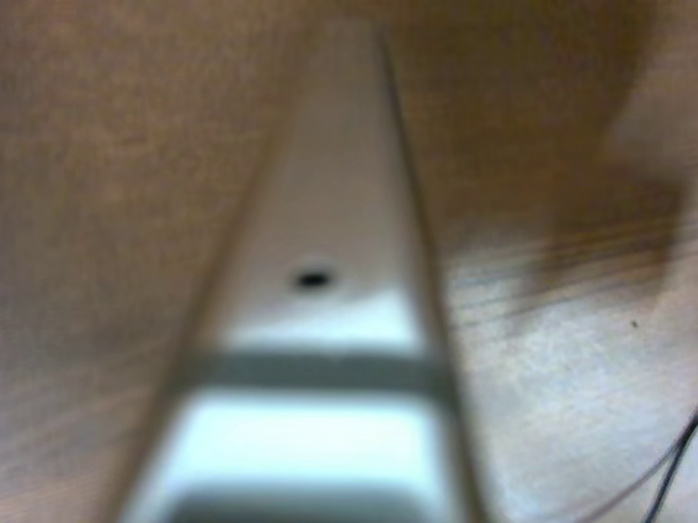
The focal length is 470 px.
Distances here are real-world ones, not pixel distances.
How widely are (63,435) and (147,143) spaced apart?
0.377 feet

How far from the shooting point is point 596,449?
11.17 inches

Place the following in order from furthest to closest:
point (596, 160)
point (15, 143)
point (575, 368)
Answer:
1. point (575, 368)
2. point (596, 160)
3. point (15, 143)

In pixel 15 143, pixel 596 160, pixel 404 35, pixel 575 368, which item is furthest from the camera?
pixel 575 368

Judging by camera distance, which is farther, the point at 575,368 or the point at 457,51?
the point at 575,368

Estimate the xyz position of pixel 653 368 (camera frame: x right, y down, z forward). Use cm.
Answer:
(18.8, 6.6, 28.6)

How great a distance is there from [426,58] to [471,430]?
184mm

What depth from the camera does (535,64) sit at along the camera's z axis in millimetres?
214

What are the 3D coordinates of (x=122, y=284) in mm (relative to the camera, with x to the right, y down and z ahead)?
(-84, 8, 175)

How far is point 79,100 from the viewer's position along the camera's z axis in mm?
159

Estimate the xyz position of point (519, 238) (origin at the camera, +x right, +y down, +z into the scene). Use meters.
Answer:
(0.084, -0.011, 0.231)

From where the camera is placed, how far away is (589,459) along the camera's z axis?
284mm

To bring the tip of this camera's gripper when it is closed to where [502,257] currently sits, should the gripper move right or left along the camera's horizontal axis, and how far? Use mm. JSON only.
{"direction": "right", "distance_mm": 75}

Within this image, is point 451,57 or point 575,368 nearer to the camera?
point 451,57

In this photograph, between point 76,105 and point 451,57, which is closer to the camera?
point 76,105

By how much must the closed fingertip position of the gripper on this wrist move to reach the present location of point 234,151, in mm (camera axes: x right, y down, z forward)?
(-43, -75, 84)

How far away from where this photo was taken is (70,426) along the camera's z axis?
17.9 cm

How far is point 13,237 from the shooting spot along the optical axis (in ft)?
0.527

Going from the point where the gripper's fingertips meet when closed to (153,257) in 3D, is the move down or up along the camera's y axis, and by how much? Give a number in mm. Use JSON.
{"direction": "up", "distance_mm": 35}

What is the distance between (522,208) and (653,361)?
145mm

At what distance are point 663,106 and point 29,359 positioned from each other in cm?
31.4

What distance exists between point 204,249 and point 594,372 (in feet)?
0.740

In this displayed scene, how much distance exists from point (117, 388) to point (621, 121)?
26.4 centimetres

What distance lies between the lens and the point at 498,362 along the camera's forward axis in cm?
24.3

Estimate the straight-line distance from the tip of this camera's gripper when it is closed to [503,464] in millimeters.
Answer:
202

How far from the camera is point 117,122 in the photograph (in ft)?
0.538

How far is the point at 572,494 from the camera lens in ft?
0.937
